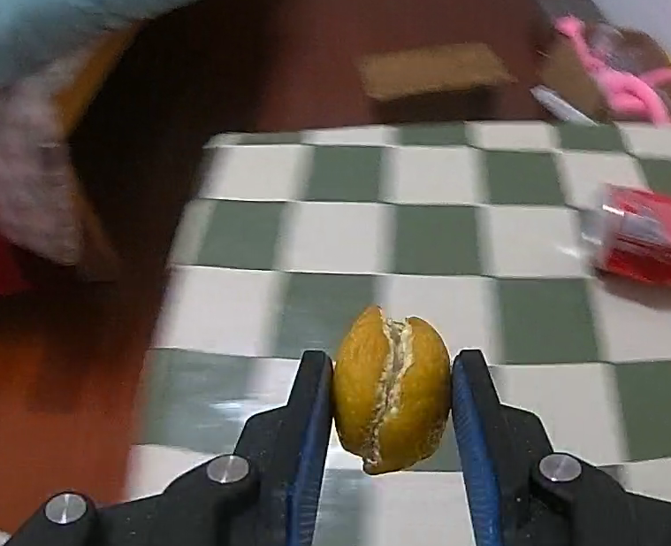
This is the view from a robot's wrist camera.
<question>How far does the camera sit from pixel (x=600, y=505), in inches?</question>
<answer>2.7 inches</answer>
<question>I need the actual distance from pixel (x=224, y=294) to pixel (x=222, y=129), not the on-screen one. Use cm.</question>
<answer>91.6 centimetres</answer>
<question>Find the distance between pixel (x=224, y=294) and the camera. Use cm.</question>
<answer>41.9 centimetres</answer>
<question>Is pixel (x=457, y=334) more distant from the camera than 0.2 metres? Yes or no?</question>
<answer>yes</answer>
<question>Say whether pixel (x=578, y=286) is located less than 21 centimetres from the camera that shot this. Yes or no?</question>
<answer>no</answer>
